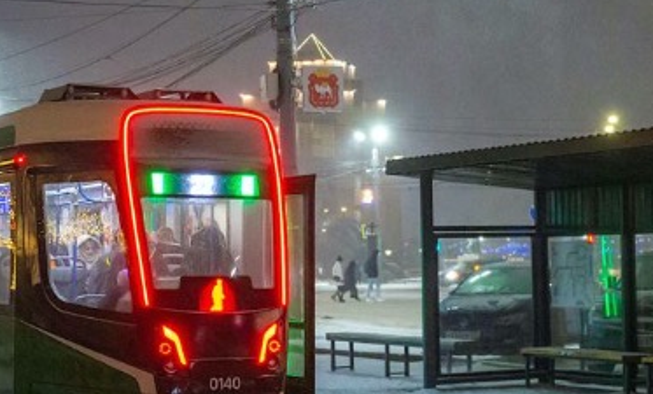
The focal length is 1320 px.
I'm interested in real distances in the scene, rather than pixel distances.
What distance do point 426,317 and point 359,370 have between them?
13.7 feet

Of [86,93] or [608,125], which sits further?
[608,125]

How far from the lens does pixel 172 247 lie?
11.5 m

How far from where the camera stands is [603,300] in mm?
16937

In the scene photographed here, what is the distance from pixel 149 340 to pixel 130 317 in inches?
10.2

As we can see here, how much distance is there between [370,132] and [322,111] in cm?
2442

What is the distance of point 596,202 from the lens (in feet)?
55.8

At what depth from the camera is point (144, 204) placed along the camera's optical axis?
1143 centimetres

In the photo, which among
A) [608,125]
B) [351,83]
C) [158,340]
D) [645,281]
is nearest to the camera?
[158,340]

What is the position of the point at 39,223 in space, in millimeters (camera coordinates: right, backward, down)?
(-2533, -11984, 237)

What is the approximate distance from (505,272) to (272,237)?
23.2 ft

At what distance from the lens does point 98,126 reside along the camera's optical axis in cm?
1166

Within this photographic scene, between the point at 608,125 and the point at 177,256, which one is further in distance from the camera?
the point at 608,125

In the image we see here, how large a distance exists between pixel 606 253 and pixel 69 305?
780 cm

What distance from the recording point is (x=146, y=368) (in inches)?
440

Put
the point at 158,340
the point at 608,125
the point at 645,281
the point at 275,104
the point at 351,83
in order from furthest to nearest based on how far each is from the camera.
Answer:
the point at 608,125, the point at 351,83, the point at 275,104, the point at 645,281, the point at 158,340

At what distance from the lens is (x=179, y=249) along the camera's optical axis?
11.6 metres

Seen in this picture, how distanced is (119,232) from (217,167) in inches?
41.8

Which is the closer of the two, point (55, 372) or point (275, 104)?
point (55, 372)

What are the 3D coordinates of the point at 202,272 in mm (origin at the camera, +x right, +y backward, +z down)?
(-1075, -11631, 658)

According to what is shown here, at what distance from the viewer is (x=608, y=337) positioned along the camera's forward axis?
55.3 ft

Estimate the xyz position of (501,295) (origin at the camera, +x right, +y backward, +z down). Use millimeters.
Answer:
(2397, -17940, 1344)

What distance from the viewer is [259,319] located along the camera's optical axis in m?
11.7
